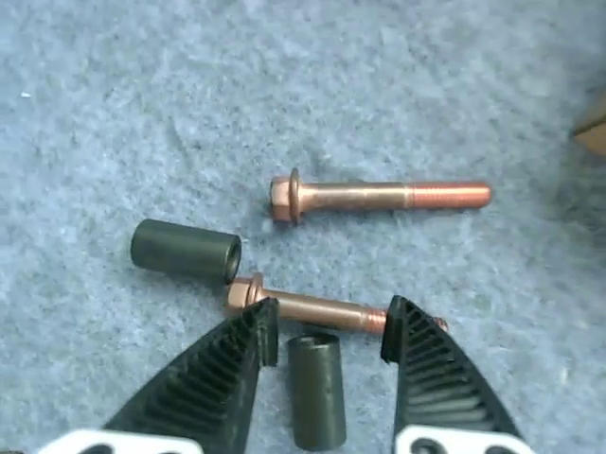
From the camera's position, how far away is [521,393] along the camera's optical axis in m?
0.146

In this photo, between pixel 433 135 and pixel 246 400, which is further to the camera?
pixel 433 135

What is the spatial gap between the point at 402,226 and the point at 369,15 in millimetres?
78

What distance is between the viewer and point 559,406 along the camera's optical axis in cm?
14.5

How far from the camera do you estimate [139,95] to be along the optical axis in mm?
164

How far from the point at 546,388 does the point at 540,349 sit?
1.3 centimetres

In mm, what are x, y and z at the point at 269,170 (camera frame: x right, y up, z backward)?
(-17, 21, -158)

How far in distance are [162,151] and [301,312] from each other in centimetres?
8.0

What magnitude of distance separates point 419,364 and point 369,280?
0.058m

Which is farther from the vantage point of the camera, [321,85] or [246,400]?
[321,85]

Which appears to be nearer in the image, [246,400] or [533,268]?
[246,400]

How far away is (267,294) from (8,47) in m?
0.146

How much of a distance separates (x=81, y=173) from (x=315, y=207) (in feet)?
0.305

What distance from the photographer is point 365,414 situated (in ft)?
0.495

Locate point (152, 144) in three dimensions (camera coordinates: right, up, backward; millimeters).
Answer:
(-61, 32, -163)

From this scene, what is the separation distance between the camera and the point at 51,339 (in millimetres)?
163

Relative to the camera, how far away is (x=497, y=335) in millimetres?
147

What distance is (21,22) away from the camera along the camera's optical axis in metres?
0.171

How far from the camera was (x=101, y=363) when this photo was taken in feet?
0.528

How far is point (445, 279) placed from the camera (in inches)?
5.90

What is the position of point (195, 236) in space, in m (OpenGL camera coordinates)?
(-0.040, -0.003, -0.145)
